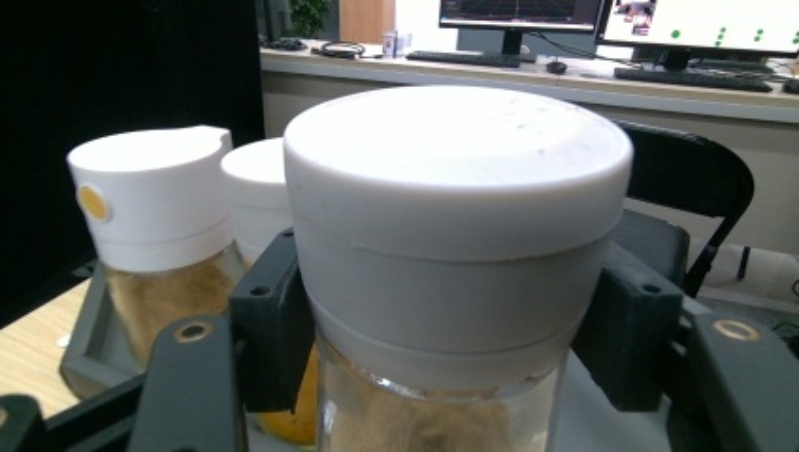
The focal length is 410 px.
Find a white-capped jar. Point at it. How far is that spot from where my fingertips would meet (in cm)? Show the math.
Where the fingertips would meet: at (431, 250), depth ≈ 11.2 cm
White-capped jar: at (456, 234), depth ≈ 5.3 cm
Ahead = object depth - fingertip depth = 5.3 - 11.2 = -5.9 cm
Right of the fingertips ≈ -0.1 cm
Down from the fingertips ≈ -0.6 cm
Total distance = √(ahead² + right² + down²) = √((-5.9)² + (-0.1)² + (-0.6)²) = 5.9 cm
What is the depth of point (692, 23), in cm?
138.5
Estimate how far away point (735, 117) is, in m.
1.249
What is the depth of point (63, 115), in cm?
125.4
